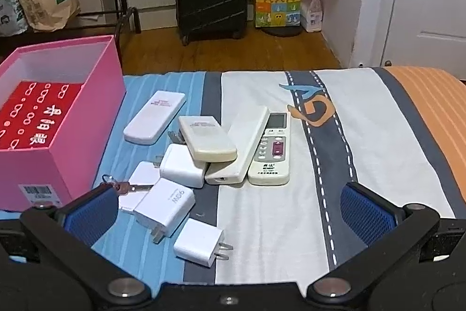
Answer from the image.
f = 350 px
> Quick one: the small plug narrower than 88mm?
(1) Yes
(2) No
(1) Yes
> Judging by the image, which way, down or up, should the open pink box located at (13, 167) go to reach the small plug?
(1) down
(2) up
(1) down
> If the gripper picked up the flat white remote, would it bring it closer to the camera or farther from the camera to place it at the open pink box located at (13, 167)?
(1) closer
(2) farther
(1) closer
